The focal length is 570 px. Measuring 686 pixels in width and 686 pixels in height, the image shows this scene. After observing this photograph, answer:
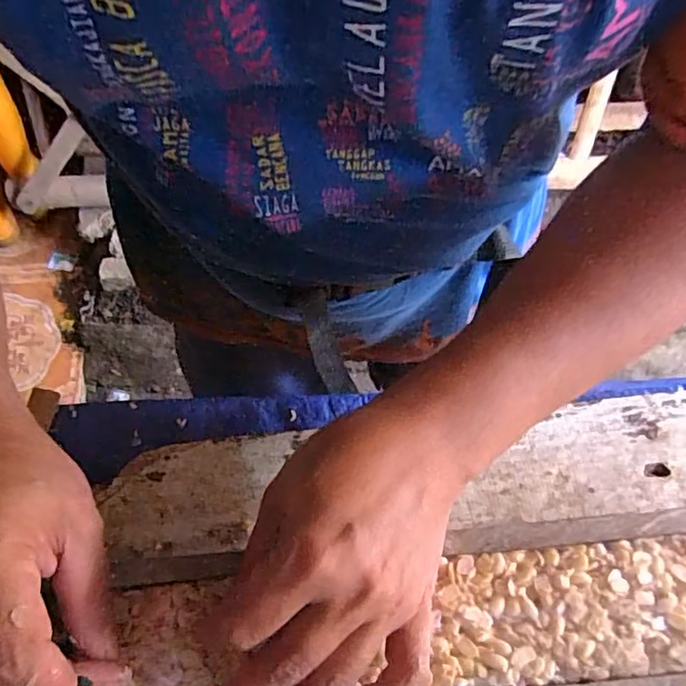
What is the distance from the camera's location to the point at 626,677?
244 millimetres

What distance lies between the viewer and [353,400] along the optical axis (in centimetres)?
38.1

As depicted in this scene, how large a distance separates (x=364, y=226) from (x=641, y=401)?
7.67 inches

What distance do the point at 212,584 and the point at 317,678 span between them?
0.073 meters

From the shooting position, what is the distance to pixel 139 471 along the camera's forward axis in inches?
12.51

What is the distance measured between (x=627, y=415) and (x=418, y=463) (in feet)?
0.594

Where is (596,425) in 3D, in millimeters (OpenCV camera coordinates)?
(150, 55, 347)

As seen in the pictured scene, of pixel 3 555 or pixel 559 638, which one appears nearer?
pixel 3 555

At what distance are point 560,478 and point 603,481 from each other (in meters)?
0.025

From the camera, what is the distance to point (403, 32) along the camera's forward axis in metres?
0.230

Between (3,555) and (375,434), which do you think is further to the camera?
(375,434)

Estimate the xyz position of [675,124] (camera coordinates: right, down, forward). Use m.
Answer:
(0.135, -0.082, 0.271)

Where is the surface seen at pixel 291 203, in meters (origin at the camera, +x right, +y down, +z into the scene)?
(-0.028, -0.065, 0.323)

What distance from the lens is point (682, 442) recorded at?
344 millimetres

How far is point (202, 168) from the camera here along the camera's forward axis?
1.039ft

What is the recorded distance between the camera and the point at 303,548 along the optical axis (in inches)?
7.75

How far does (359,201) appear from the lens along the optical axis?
0.325 meters

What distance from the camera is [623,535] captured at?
27.7 centimetres

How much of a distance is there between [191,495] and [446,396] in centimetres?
15.9

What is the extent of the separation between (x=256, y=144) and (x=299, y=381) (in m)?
0.445
